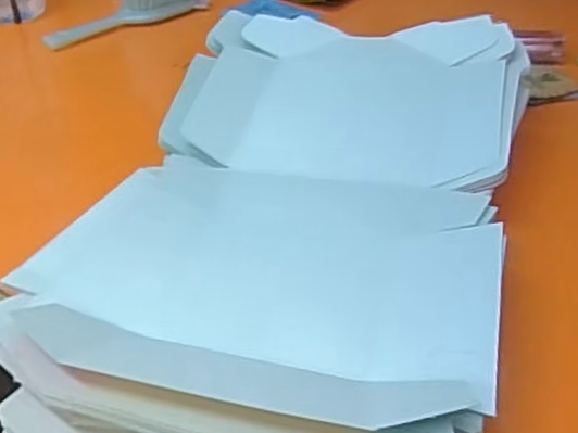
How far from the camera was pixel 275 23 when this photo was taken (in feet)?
1.638

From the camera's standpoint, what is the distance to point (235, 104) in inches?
17.45

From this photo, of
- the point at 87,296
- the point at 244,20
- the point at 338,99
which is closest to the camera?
the point at 87,296

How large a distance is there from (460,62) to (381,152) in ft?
0.297

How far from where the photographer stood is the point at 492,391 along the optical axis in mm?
266

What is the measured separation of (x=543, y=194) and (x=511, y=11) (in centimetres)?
43.8

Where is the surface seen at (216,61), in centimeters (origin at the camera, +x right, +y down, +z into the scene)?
(-4.7, -10.0, 46.8)

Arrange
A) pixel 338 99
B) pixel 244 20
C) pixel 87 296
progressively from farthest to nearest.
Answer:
pixel 244 20
pixel 338 99
pixel 87 296

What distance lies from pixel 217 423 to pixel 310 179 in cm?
17.3

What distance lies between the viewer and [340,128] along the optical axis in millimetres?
428

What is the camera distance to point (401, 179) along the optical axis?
0.388 metres

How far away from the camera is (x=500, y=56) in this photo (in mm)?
442

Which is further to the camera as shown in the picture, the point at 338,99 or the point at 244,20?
the point at 244,20

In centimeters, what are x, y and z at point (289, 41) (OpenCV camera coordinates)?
(0.0, -11.8, 48.9)

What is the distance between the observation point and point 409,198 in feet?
1.229

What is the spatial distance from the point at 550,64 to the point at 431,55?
0.414 ft

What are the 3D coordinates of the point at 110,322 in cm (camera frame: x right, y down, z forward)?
(-7.2, 4.2, 30.0)

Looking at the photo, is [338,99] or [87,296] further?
[338,99]

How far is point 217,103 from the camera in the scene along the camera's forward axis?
442 millimetres

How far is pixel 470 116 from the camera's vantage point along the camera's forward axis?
0.409 metres

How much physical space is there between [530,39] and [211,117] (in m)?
0.259

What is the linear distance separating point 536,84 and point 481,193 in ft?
0.619
